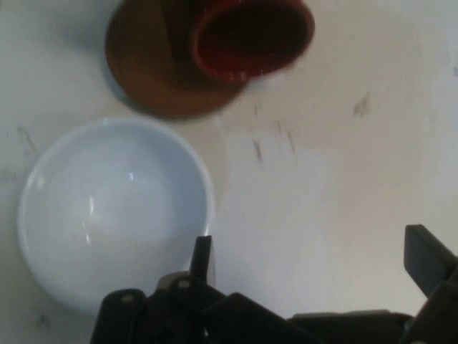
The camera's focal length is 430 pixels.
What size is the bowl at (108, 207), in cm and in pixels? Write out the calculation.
Real size: about 15.0 cm
Edges: (20, 248), (207, 173)
Size in pixels = sqrt((207 - 20)^2 + (248 - 173)^2) = 201 px
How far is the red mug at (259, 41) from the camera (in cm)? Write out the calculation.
Real size: about 11.6 cm
Edges: (175, 41), (310, 41)
Size in pixels = 310 - 175 = 135 px
Depth = focal length * real size / size in pixels = 430 * 11.6 / 135 = 36.9 cm
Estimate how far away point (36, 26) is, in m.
0.438
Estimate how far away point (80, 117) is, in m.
0.411
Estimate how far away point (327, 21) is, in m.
0.458
